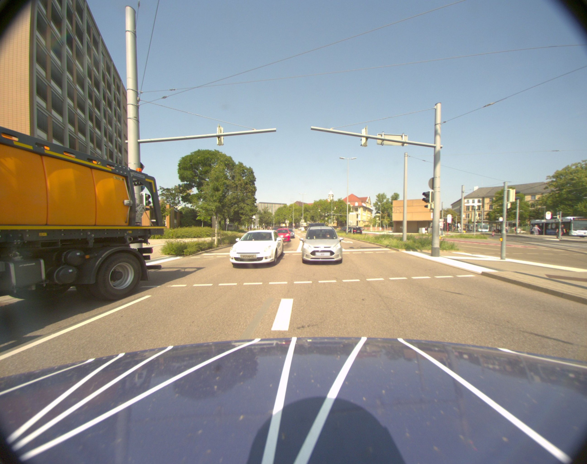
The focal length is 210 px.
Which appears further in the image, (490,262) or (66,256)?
(490,262)

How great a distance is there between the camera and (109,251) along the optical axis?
5009mm

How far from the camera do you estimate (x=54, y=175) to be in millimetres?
3596

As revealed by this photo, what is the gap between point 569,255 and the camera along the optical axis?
450 inches

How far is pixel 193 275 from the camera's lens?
766cm

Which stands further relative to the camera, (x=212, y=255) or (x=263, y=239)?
(x=212, y=255)

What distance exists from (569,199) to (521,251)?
81.8 metres

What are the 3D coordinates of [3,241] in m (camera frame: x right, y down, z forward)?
(-4.15, 0.11, 2.94)

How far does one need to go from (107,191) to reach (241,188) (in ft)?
141

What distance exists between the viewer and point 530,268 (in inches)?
315

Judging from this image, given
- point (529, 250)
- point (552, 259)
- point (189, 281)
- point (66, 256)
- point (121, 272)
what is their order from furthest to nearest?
point (529, 250)
point (552, 259)
point (189, 281)
point (121, 272)
point (66, 256)

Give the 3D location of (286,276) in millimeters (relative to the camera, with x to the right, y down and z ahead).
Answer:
(-274, 1451, 7151)

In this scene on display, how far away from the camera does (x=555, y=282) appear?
5.42 m

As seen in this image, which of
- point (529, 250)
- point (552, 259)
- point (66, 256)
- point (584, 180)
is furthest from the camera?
point (584, 180)

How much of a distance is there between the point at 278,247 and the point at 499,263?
387 inches

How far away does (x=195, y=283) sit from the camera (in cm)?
642

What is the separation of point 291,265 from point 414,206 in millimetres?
45877

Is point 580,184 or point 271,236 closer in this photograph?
point 271,236

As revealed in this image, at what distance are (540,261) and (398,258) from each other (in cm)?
648

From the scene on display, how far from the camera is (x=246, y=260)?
7.63 metres

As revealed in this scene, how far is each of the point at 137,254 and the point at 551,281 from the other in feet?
36.2

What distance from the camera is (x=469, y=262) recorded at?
30.2ft

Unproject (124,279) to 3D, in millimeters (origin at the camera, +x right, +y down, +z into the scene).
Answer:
(-3997, 1050, 4834)
